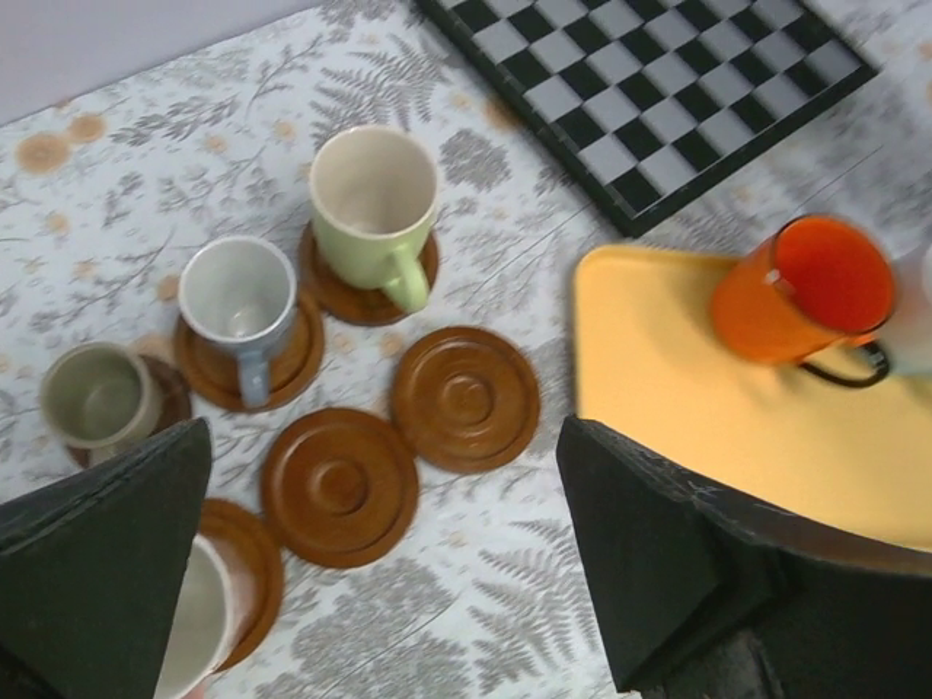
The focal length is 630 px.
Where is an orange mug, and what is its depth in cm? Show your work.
Pixel: (769, 321)
Opposite edges: (792, 363), (833, 217)
Apparent size = sqrt((833 - 792)^2 + (363 - 217)^2) = 152 px
True size: about 10.5 cm
Depth = focal length * true size / apparent size = 630 * 10.5 / 152 = 43.5 cm
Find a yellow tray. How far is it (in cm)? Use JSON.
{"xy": [859, 457], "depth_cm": 46.7}
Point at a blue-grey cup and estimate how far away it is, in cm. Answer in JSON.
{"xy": [238, 277], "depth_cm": 40.9}
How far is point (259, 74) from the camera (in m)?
0.538
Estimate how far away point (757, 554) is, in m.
0.071
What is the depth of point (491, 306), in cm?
48.7
